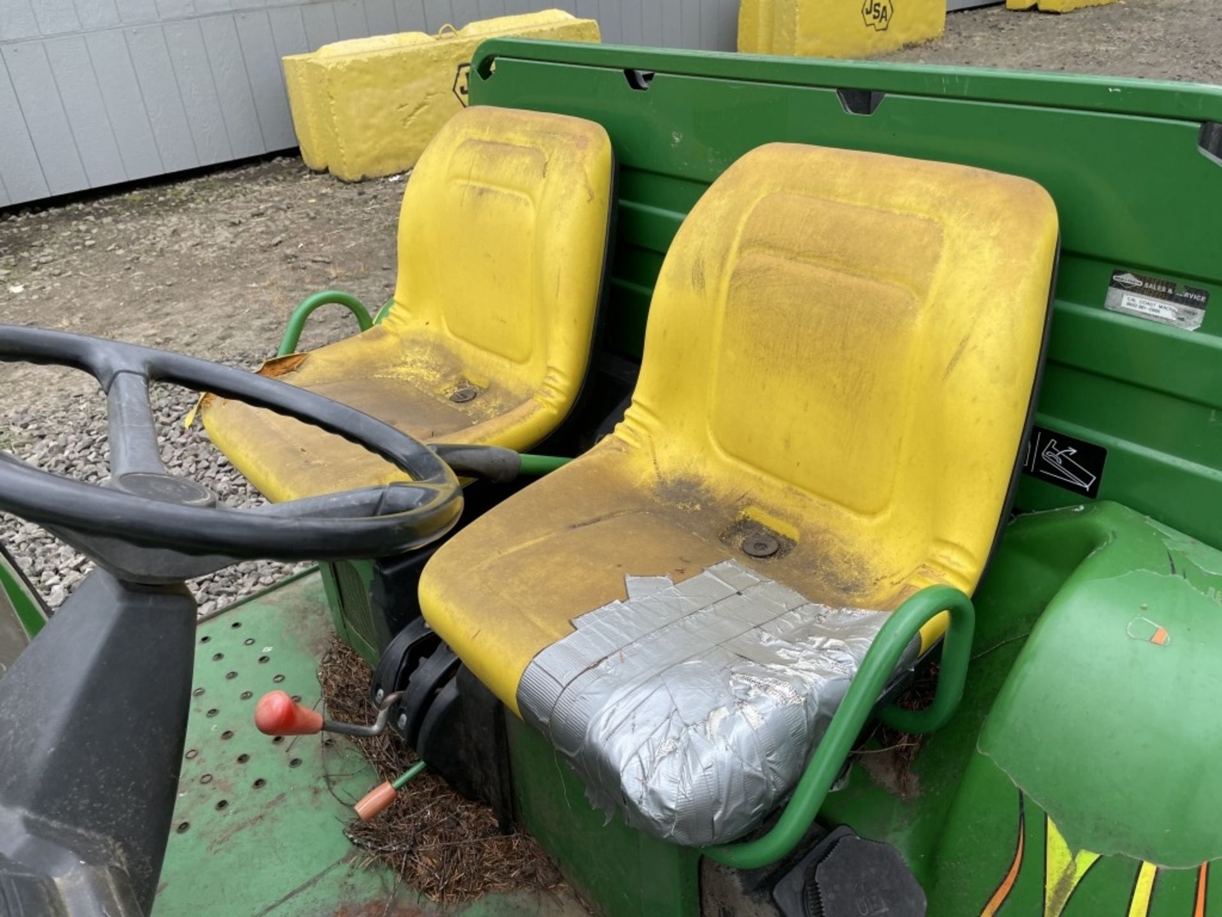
Wider than 1 foot? I mean the yellow seat back seen at (852, 361).
Answer:
yes
